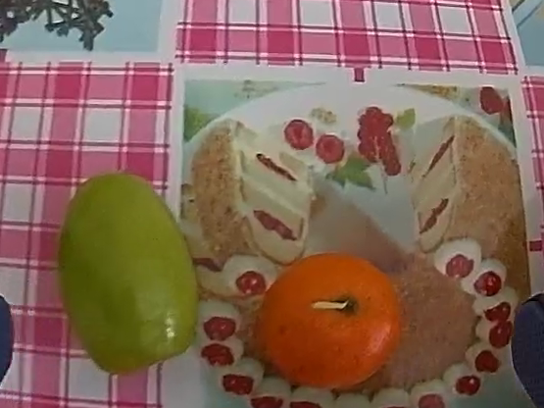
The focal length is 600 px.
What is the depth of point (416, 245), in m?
0.18
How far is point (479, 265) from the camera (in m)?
0.18
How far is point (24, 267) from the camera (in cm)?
17.0
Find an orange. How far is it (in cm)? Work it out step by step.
Location: (326, 320)
Edges: (284, 379), (376, 265)
Apparent size = √((376 − 284)² + (379 − 265)²) = 146 px
True size ≈ 3.8 cm
Depth = focal length × true size ÷ apparent size = 600 × 3.8 ÷ 146 = 15.6 cm
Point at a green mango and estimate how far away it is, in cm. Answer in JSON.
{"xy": [127, 272], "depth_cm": 14.2}
